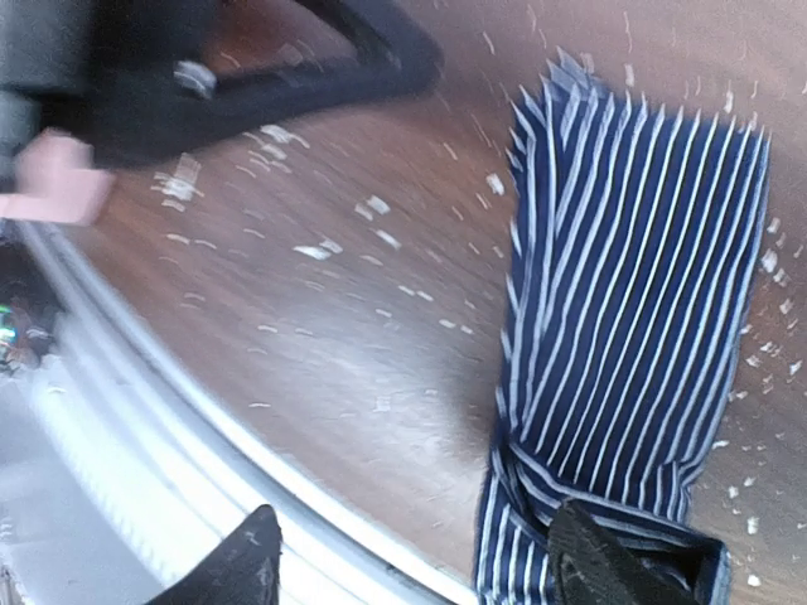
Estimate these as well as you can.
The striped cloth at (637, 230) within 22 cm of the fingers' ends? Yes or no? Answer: yes
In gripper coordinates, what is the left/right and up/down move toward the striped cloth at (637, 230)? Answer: right 8.7 cm and up 5.3 cm
